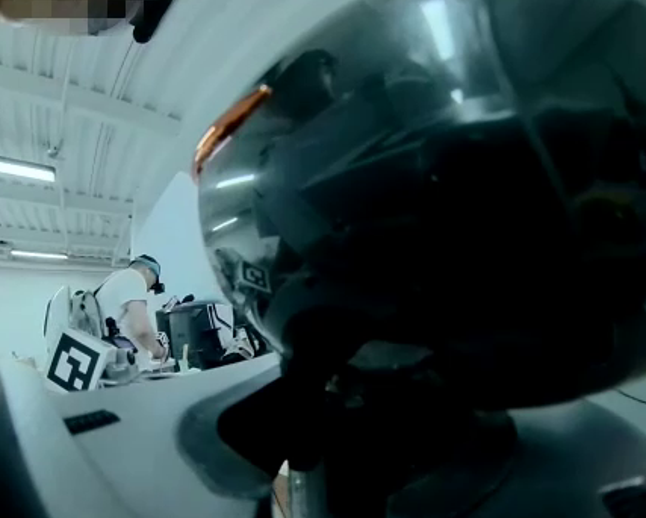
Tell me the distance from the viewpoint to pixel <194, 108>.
5.2 feet.
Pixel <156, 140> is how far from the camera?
5.8 feet.
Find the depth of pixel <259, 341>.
8.2 feet.
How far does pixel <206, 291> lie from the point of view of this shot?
12.1 feet.
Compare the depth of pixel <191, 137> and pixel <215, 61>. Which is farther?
Pixel <191, 137>.
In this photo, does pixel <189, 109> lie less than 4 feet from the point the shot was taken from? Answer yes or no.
No.
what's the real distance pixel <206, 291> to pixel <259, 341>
5.7 feet.
